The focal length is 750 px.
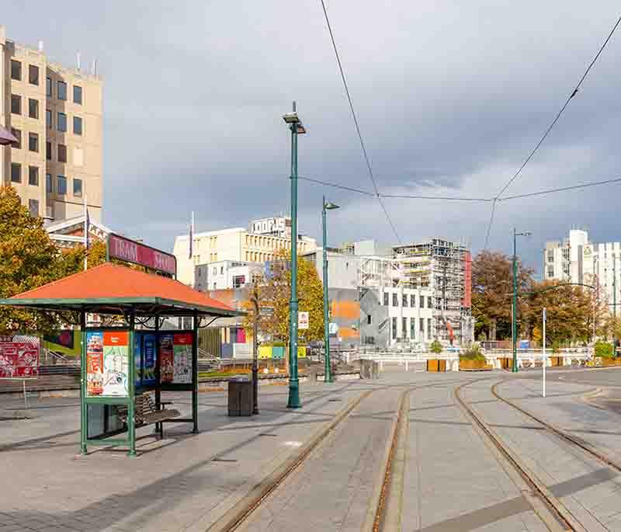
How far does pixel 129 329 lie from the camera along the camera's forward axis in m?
12.8

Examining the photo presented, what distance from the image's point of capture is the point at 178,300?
41.7 feet

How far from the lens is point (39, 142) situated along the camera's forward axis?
233 feet

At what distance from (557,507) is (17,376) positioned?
50.8ft

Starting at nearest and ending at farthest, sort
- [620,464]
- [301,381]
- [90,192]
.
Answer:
[620,464] → [301,381] → [90,192]

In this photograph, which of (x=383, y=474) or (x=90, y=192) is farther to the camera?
(x=90, y=192)

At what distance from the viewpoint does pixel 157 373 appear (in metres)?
15.8

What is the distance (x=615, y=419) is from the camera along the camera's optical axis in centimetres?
2045

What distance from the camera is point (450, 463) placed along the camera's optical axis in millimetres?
12422

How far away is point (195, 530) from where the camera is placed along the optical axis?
779 centimetres

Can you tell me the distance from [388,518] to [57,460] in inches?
245

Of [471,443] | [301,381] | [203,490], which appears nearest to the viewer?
[203,490]

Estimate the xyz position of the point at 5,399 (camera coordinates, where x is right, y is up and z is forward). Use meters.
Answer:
(-9.95, -4.36, 24.58)

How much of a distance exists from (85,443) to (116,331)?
1978 millimetres

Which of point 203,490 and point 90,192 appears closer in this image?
point 203,490

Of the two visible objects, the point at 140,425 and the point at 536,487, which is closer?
the point at 536,487

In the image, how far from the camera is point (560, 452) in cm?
1391

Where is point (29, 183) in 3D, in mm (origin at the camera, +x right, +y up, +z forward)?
(-25916, 7599, 69500)

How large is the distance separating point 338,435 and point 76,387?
14.2m

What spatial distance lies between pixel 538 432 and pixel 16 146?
6172 centimetres

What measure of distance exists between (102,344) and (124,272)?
1.43m

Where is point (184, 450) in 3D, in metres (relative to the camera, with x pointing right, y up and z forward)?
(-2.28, -3.33, 13.61)

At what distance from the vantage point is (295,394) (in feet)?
73.9
